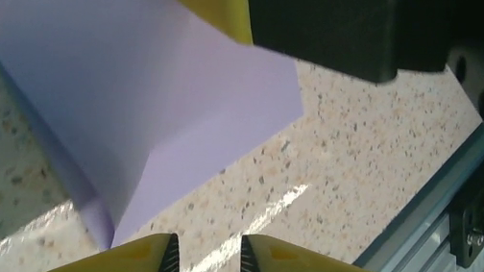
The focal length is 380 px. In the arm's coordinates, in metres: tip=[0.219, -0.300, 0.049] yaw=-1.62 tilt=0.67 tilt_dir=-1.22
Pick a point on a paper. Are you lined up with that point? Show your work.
Paper: at (150, 101)
Where the gripper would land, going straight down: (141, 197)
Gap right in the picture ~ 0.004 m
Gap up in the picture ~ 0.032 m
Picture right, in the arm's axes = (cos(yaw), sin(yaw)) = (cos(-1.62), sin(-1.62)) = (-0.049, -0.999)
Picture up, in the arm's axes = (-sin(yaw), cos(yaw)) = (0.999, -0.049)
Move = gap right * picture right + gap up * picture up = 0.004 * (-0.049, -0.999) + 0.032 * (0.999, -0.049) = (0.032, -0.006) m
New position = tip + move = (0.219, -0.300) + (0.032, -0.006) = (0.251, -0.306) m
Distance to move = sqrt(0.032**2 + (-0.006)**2) = 0.033 m
Lined up (within 0.02 m)? 0.033 >= 0.02, so no
